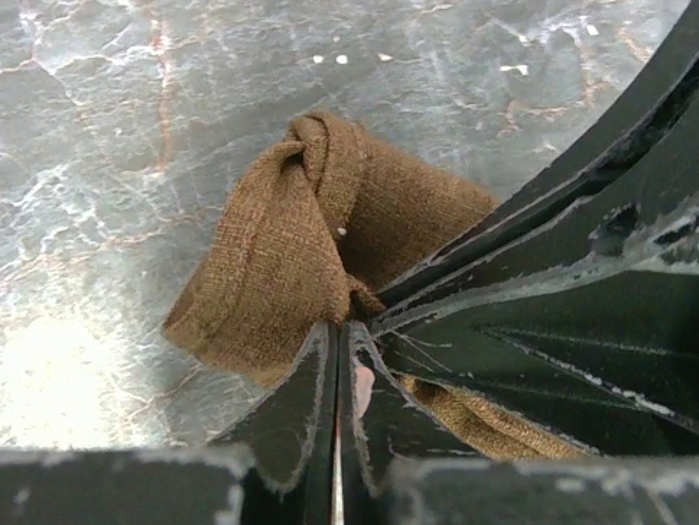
Question: Find out if pixel (468,87) is farther than 20 inches from the camera
(yes/no)
Answer: No.

Question: Is it pixel (236,213) or pixel (335,94) that's closer to the camera?
Answer: pixel (236,213)

Question: Estimate the camera's range to pixel (410,292). (in inches)
Answer: 5.5

Question: Tell me the distance from the camera to pixel (285,83). (in inches)
Answer: 7.2

